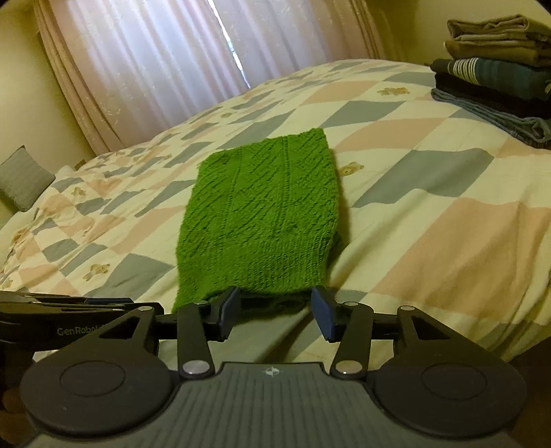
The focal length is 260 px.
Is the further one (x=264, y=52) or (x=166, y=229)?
(x=264, y=52)

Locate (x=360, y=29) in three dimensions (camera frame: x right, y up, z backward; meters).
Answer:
(0.680, 1.619, -1.463)

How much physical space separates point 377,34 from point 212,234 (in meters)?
2.213

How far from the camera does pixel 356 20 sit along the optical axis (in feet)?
4.638

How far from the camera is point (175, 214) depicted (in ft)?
1.421

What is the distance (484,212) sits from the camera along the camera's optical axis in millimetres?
189

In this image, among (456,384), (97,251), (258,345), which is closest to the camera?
(456,384)

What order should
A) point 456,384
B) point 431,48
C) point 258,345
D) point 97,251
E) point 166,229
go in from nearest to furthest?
point 456,384
point 258,345
point 166,229
point 97,251
point 431,48

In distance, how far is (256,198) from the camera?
0.950ft

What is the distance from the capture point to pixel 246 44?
155.6cm

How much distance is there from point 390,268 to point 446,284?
52 millimetres

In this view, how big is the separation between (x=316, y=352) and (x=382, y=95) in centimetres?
57.2

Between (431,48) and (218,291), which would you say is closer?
(218,291)

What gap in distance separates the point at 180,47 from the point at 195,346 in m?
2.149

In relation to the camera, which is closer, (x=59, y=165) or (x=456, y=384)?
(x=456, y=384)

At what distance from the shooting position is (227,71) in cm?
166.9

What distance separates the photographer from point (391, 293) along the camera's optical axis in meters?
0.183

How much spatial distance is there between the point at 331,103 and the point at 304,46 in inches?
61.85

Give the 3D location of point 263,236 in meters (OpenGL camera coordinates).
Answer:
(-0.011, -0.003, -0.236)

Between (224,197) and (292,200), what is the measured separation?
3.59 inches

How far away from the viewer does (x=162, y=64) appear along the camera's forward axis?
1540 millimetres

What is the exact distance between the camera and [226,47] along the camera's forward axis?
1.545 meters

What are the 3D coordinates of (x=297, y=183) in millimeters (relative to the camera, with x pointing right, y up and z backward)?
(26, 57, -286)
